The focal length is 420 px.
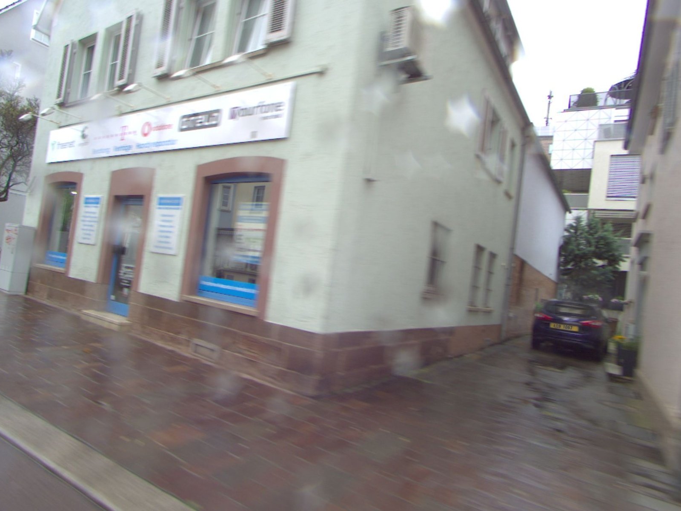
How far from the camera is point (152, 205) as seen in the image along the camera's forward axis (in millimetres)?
6809

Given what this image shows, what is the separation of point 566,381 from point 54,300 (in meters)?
10.2

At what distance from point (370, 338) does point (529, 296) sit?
38.5 feet

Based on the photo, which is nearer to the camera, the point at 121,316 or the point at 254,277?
the point at 121,316

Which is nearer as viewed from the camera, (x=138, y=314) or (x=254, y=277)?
(x=138, y=314)

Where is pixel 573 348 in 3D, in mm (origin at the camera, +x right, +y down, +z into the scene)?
(6647, 2569, 12215)

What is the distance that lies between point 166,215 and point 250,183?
1.68m

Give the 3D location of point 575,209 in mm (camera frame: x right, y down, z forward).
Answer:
(14257, -2680, 26132)

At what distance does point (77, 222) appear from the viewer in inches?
322

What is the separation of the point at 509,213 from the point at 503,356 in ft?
12.8

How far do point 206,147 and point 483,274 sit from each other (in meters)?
6.99

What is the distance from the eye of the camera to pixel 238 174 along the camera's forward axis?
592cm

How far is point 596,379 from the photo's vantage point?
880cm

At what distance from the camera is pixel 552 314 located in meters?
11.9

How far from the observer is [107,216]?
7520 mm

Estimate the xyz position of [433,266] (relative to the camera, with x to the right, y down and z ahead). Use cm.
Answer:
(170, 20, 776)

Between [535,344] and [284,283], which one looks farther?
[535,344]

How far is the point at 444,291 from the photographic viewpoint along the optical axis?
801 centimetres

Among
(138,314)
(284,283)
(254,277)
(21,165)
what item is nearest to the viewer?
(284,283)

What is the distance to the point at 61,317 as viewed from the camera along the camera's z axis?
7.29 metres

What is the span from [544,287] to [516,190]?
24.8 ft

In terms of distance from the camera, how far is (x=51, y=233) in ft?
30.2

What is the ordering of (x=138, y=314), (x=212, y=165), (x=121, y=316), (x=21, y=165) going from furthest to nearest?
(x=21, y=165), (x=121, y=316), (x=138, y=314), (x=212, y=165)
